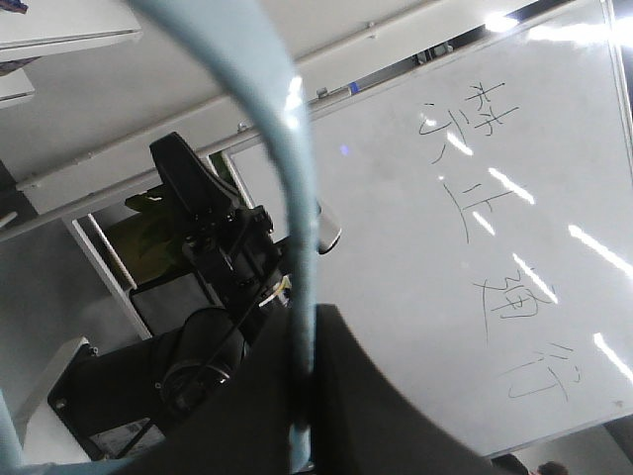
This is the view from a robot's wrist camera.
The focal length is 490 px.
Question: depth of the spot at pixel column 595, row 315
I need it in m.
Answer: Roughly 1.234 m from the viewpoint.

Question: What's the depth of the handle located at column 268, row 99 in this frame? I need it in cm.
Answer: Looks like 7.6 cm.

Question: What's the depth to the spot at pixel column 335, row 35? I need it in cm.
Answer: 130.5 cm, roughly.

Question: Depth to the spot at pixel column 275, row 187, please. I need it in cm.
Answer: About 115.2 cm from the camera.

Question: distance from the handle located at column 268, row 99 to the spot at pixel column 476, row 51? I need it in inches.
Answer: Roughly 42.4 in.

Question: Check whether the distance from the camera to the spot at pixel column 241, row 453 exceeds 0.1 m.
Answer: no

